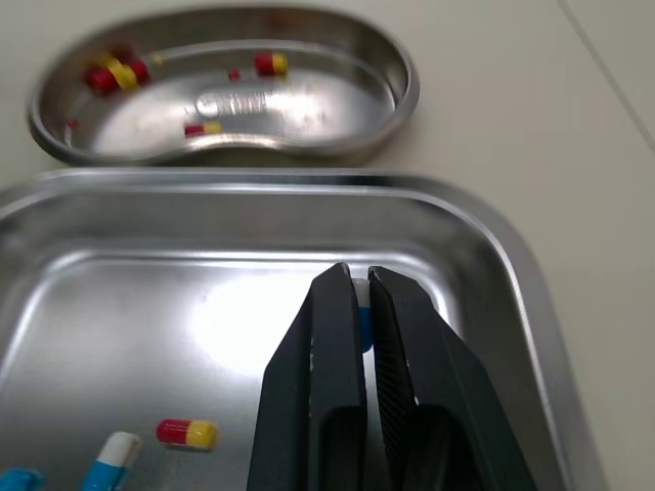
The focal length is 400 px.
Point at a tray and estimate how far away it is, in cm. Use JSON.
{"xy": [346, 92], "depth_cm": 24.0}
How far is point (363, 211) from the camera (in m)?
0.155
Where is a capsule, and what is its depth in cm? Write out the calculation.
Pixel: (197, 434)
Endpoints: (156, 430), (215, 436)
Size in the image = √((215 - 156)² + (436 - 430)²) = 59 px
Actual size ≈ 1.9 cm
Depth = focal length · actual size / size in the image = 400 · 1.9 / 59 = 12.9 cm
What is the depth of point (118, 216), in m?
0.163
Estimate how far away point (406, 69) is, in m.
0.217
